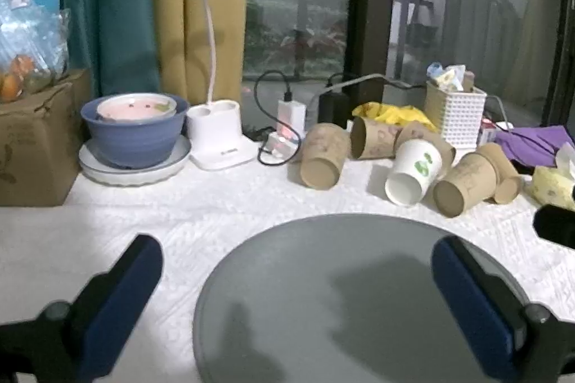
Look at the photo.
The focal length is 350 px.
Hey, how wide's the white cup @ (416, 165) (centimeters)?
5.7 centimeters or so.
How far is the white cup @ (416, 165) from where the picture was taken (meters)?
0.430 meters.
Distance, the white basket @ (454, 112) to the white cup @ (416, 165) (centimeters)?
Estimated: 23.7 centimeters.
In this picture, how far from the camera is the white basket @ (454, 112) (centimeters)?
Approximately 59.8 centimeters.
